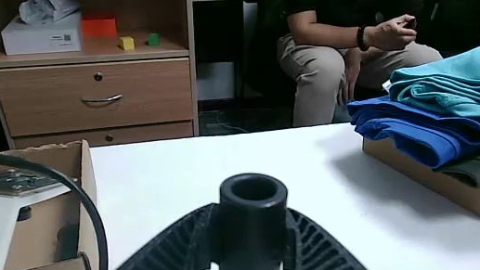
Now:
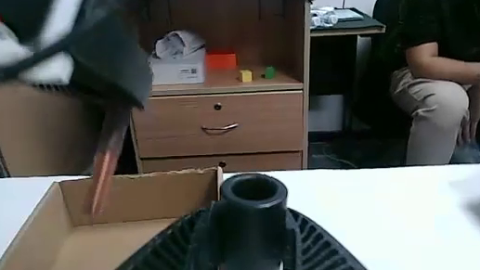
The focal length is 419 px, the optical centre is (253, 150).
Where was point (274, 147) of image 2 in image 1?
[163, 118]
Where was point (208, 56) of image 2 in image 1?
[83, 21]
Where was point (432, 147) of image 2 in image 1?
[315, 110]
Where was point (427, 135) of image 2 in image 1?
[310, 98]
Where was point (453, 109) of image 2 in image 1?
[332, 72]
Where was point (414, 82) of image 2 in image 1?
[297, 48]
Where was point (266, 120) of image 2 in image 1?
[153, 89]
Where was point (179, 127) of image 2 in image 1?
[55, 100]
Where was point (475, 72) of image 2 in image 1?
[350, 37]
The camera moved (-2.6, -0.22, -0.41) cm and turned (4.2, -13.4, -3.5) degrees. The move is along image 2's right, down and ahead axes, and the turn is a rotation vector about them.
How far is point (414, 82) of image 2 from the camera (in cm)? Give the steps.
Match in image 1: (297, 48)
Lens distortion: small
With the camera's turn undone = (297, 48) rotated by (-4.2, 13.4, 3.5) degrees = (405, 81)
Parallax in x = 405 − 414 = -9 px, too small to triangulate
Depth ≈ 124.1 cm
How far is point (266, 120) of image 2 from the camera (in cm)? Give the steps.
Match in image 1: (153, 89)
Lens distortion: small
With the camera's turn undone = (153, 89) rotated by (-4.2, 13.4, 3.5) degrees = (256, 119)
Parallax in x = 256 − 266 = -10 px
Pixels from centre = 256 − 253 = 3 px
Depth = (focal length × move right − pixels from centre × move ahead) / parallax = (419 × (-2.6) − 3 × (-0.41)) / (-10) = (-1089.4 − (-1.23)) / (-10) = -1088.17 / (-10) = 108.8 cm
